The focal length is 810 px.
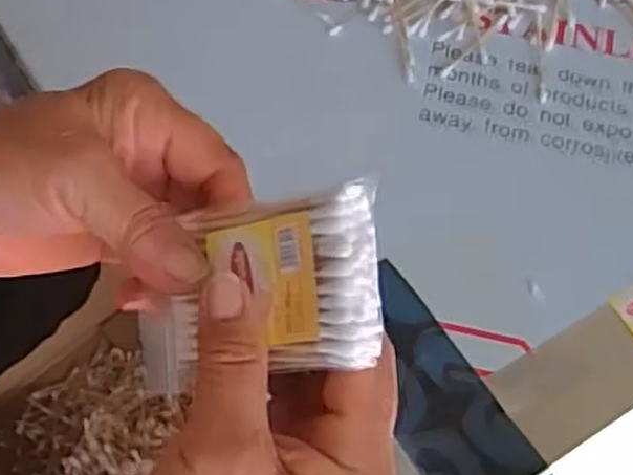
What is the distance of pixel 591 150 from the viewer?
1.738 ft

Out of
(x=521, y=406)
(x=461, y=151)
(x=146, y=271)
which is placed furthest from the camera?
(x=461, y=151)

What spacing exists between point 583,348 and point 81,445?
529mm

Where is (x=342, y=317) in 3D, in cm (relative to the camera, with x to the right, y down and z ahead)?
(0.7, 2.3, 23.5)

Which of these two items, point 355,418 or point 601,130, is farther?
point 601,130

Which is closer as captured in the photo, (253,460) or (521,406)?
(253,460)

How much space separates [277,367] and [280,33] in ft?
1.195

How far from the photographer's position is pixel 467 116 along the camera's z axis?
0.536 meters

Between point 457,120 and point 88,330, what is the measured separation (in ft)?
1.743

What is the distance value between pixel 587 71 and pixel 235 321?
40.1cm

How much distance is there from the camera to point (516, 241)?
0.494 m

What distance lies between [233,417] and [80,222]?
0.285 ft

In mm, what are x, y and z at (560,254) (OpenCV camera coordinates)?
(146, 10, 492)

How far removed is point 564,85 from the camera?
55.3 cm

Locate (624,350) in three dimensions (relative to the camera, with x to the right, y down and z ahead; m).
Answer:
(0.174, 0.065, 0.465)

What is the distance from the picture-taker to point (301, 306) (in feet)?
0.803

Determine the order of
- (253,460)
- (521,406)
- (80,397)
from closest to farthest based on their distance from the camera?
(253,460)
(521,406)
(80,397)

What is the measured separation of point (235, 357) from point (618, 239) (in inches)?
13.20

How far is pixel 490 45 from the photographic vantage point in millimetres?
561

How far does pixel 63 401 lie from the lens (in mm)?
853

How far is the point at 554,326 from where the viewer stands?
47.0 centimetres

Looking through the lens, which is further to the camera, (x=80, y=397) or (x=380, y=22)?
(x=80, y=397)

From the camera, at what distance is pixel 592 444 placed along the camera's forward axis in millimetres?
902
